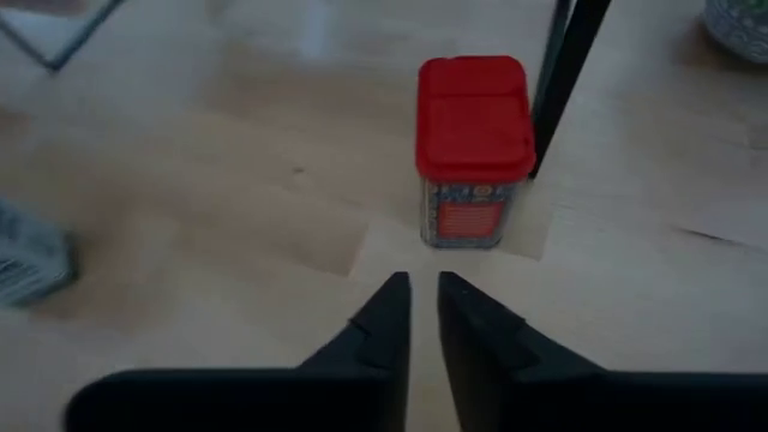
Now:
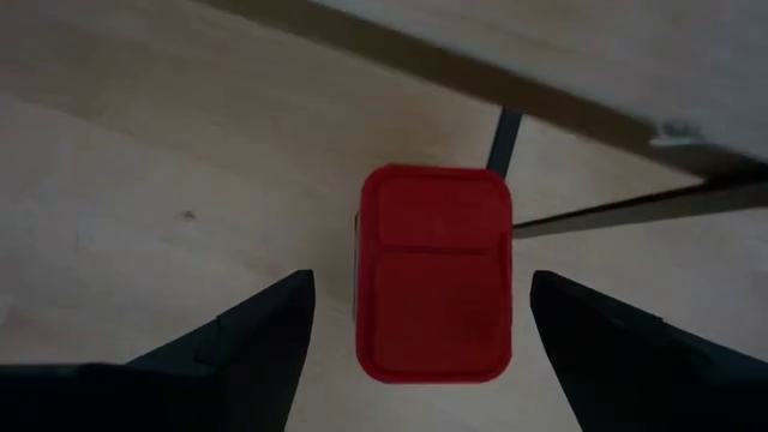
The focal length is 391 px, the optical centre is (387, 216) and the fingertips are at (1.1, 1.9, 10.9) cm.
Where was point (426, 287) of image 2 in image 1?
[465, 115]
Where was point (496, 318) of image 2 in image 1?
[519, 130]
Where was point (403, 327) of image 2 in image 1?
[449, 137]
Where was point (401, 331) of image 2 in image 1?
[447, 140]
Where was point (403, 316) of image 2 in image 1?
[449, 131]
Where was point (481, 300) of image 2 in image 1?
[507, 121]
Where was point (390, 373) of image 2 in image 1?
[441, 166]
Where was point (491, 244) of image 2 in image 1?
[511, 90]
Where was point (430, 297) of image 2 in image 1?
[467, 120]
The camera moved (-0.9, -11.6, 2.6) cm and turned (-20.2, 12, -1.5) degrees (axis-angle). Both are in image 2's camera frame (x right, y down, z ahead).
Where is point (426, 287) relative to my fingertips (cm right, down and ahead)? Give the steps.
In image 1: (465, 115)
Lens distortion: small
Without the rotation = (465, 115) rotated by (20.2, -12, 1.5) degrees = (392, -49)
Parallax in y = -49 - 287 = -336 px
Pixels from centre = -49 - 216 = -265 px
Depth = (focal length * move down - pixels from centre * move ahead) / parallax = (391 * (-11.6) - (-265) * 2.6) / (-336) = (-4535.6 - (-689)) / (-336) = -3846.6 / (-336) = 11.4 cm
Right of the camera = (x - centre x) * depth / focal length = (426 - 387) * 11.4 / 391 = 1.1 cm
Down from the camera = (y - centre y) * depth / focal length = (287 - 216) * 11.4 / 391 = 2.1 cm
Offset = (right, down, depth) - fingertips = (1.1, 2.1, 11.4) - (1.1, 1.9, 10.9) = (0.0, 0.2, 0.5) cm
If I closed now, would that point be between the fingertips? yes
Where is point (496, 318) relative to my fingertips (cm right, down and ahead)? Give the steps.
In image 1: (519, 130)
Lens distortion: small
Without the rotation = (519, 130) rotated by (20.2, -12, 1.5) degrees = (449, -22)
Parallax in y = -22 - 318 = -340 px
Pixels from centre = -22 - 216 = -238 px
Depth = (focal length * move down - pixels from centre * move ahead) / parallax = (391 * (-11.6) - (-238) * 2.6) / (-340) = (-4535.6 - (-618.8)) / (-340) = -3916.8 / (-340) = 11.5 cm
Right of the camera = (x - centre x) * depth / focal length = (496 - 387) * 11.5 / 391 = 3.2 cm
Down from the camera = (y - centre y) * depth / focal length = (318 - 216) * 11.5 / 391 = 3.0 cm
Offset = (right, down, depth) - fingertips = (3.2, 3.0, 11.5) - (1.1, 1.9, 10.9) = (2.1, 1.1, 0.6) cm
If I closed now, would that point be between the fingertips? maybe
